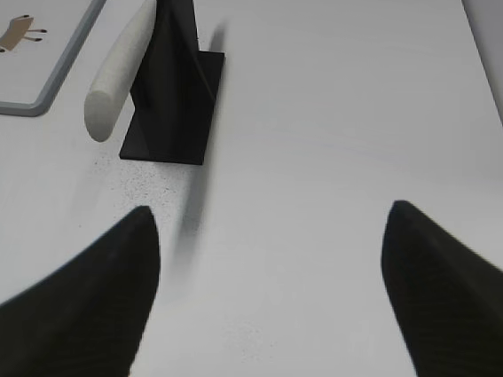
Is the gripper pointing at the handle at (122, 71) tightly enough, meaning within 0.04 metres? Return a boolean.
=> False
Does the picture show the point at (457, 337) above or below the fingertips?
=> Below
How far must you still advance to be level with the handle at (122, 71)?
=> About 17.8 centimetres
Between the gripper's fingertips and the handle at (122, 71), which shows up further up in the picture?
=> The handle at (122, 71)
